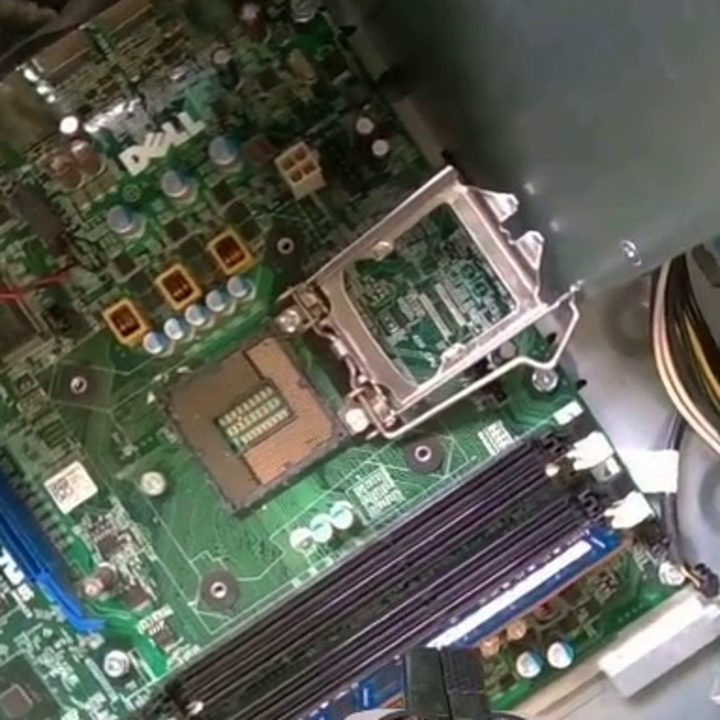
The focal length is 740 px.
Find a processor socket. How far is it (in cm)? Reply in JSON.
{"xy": [257, 411], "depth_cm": 22.3}
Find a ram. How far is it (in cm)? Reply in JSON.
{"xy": [537, 578], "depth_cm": 20.5}
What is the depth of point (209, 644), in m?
0.226
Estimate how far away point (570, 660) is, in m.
0.221
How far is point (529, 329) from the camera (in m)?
0.215
